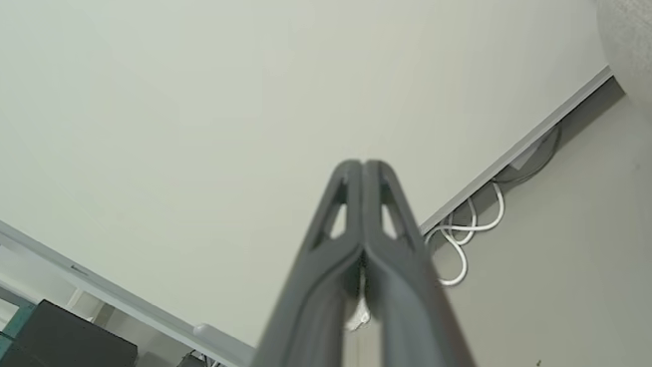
Compute the depth of the spot at (576,66) in camera coordinates. I need it in m.
0.713 m

What depth does the camera see the spot at (305,84) at in m?
0.742 m

depth of the spot at (140,105)
I need it in m.
0.769 m

For the spot at (570,349) and the spot at (632,121), which is farther from the camera?
the spot at (632,121)

Is the spot at (366,96) out past 0.3 m from the camera?
yes

How far off is the spot at (570,143) from whoever took this picture in m?
0.798 m

What distance is there between the spot at (140,105) and the spot at (366,96) in m?
0.349 m

